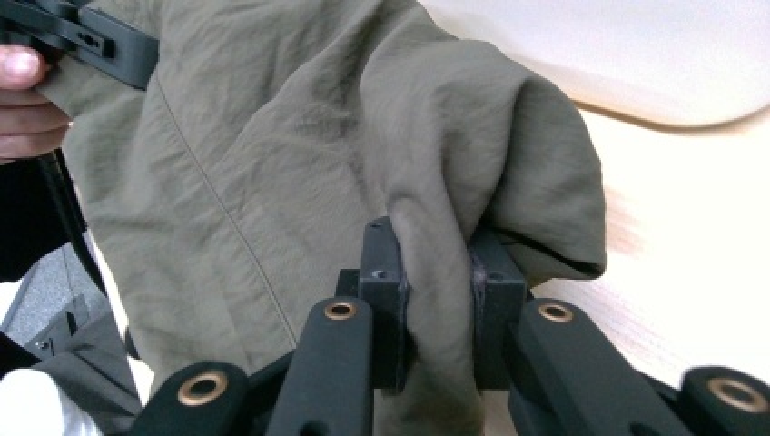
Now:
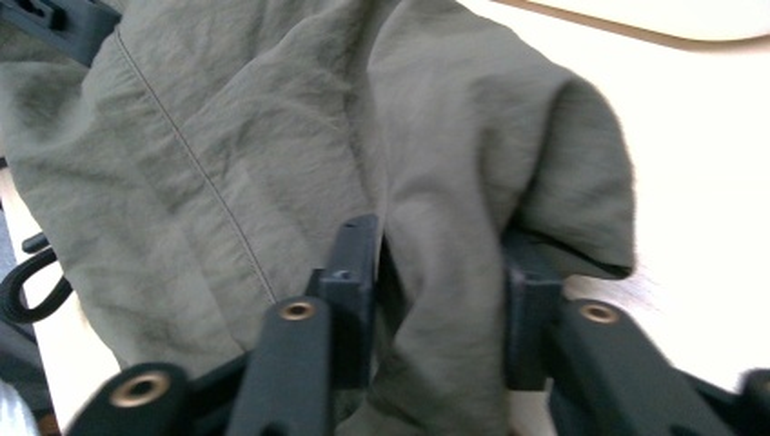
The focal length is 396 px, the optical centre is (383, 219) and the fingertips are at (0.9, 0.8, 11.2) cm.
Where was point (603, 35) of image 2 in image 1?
[606, 122]
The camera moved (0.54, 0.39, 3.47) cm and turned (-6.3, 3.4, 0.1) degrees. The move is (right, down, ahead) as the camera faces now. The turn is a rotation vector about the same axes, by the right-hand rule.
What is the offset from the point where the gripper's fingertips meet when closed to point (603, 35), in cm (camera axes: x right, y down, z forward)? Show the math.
In image 1: (606, 122)
Lens distortion: small
With the camera's turn undone = (606, 122) rotated by (6.3, -3.4, -0.1) degrees = (583, 78)
Parallax in y = 78 - 35 = 43 px
Pixels from centre = 78 - 219 = -141 px
Depth = (focal length × move down - pixels from centre × move ahead) / parallax = (396 × 0.39 - (-141) × 3.47) / 43 = (154.44 - (-489.27)) / 43 = 643.71 / 43 = 15.0 cm
Right of the camera ≈ 8.5 cm
Down from the camera ≈ -7.0 cm
Offset = (right, down, depth) - fingertips = (8.5, -7.0, 15.0) - (0.9, 0.8, 11.2) = (7.6, -7.8, 3.8) cm
Would the fingertips close on that exact spot? no
